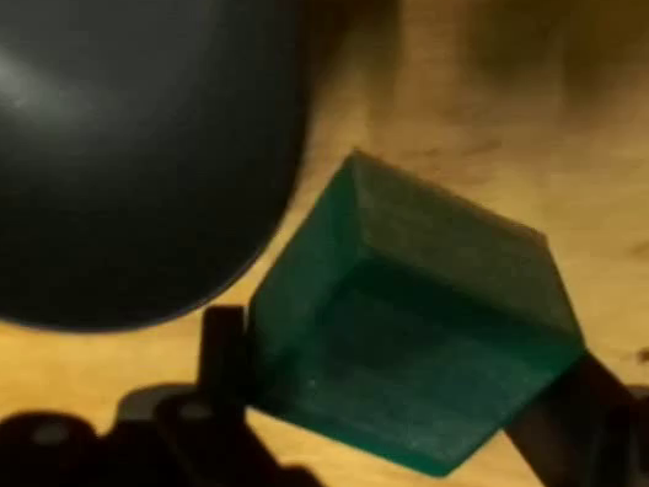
What's the z-distance of the spot at [4, 406] from the camera?
15.7 inches
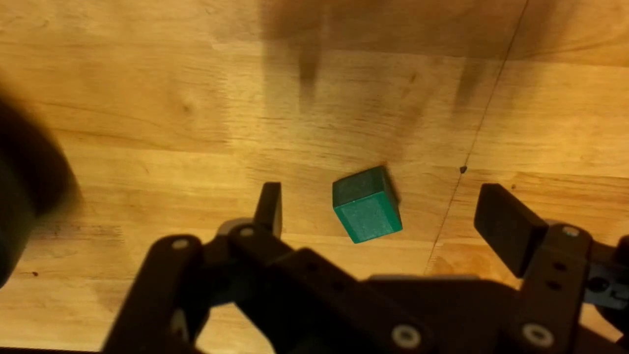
What's the z-distance of the spot at [416, 232] from the camera?
11.4 inches
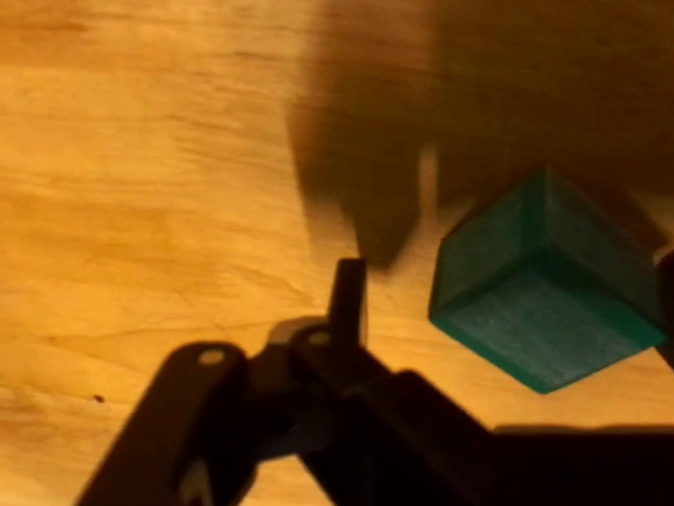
What's the z-distance of the spot at [194, 42] from the camera?
5.5 inches
